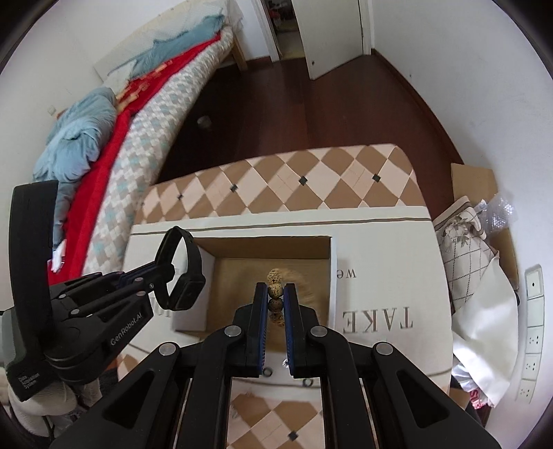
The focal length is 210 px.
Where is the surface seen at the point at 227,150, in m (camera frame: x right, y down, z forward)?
(-0.259, -0.460, 1.077)

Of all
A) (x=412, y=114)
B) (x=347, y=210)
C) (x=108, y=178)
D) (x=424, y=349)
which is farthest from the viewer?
(x=412, y=114)

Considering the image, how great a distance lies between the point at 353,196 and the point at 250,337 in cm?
27.9

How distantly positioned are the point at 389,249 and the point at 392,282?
45mm

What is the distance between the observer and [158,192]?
0.41m

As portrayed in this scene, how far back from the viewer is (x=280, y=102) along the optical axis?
3.806 ft

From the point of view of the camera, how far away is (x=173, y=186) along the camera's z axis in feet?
1.34

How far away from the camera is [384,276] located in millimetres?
249

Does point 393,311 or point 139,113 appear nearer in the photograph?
point 393,311

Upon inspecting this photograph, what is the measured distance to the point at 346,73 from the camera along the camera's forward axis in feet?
3.90

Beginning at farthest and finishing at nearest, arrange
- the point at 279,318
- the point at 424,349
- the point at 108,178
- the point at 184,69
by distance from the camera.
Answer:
1. the point at 184,69
2. the point at 108,178
3. the point at 424,349
4. the point at 279,318

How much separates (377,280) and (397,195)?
0.450 feet

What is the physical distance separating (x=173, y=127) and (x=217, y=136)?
0.59 metres

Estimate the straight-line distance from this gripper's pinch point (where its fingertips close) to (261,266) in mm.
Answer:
165

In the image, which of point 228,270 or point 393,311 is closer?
point 393,311

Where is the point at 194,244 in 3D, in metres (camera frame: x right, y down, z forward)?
(-0.074, 0.009, 0.184)

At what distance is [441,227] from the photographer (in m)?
0.51

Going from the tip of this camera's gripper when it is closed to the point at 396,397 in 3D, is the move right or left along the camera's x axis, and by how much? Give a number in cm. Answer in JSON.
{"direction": "right", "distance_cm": 3.3}

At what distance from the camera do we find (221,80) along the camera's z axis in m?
1.54

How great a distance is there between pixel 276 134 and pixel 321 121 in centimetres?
25.4

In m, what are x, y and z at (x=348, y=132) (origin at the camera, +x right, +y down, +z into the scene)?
(0.367, -0.508, 0.934)

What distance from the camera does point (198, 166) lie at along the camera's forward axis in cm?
108.4

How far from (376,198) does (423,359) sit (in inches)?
9.57

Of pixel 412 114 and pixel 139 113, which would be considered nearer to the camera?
pixel 139 113

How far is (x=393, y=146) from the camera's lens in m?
0.33

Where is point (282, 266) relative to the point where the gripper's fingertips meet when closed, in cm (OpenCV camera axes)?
(0.8, 0.7, 15.6)

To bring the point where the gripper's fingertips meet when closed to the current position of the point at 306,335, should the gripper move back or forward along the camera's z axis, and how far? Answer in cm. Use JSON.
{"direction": "back", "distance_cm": 5.3}
